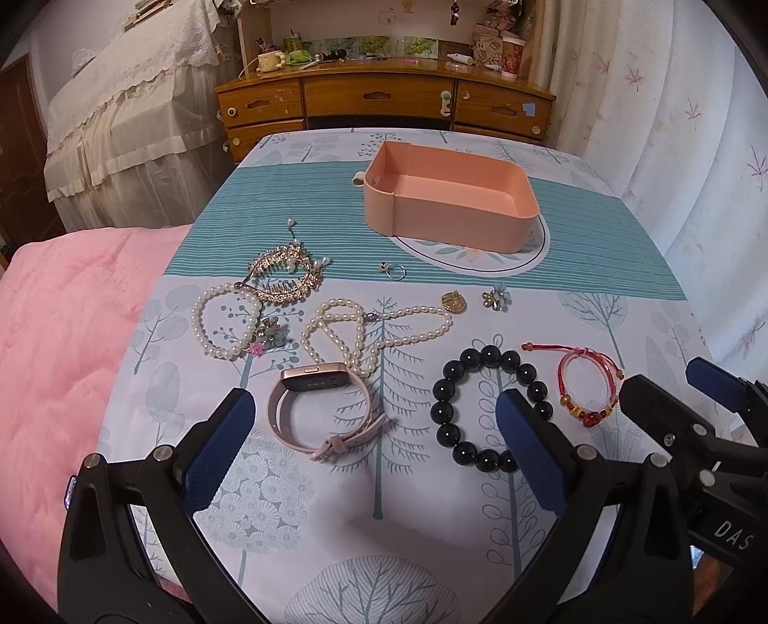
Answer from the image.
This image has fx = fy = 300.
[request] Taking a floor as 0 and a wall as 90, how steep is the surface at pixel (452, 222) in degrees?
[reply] 88
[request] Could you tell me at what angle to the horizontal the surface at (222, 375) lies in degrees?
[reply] 0
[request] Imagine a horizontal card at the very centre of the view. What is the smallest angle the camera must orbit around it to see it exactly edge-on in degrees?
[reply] 55
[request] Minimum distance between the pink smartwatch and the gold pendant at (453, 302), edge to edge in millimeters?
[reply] 91
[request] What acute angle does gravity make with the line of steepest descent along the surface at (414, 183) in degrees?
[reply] 87
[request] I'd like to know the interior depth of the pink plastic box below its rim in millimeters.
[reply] 46
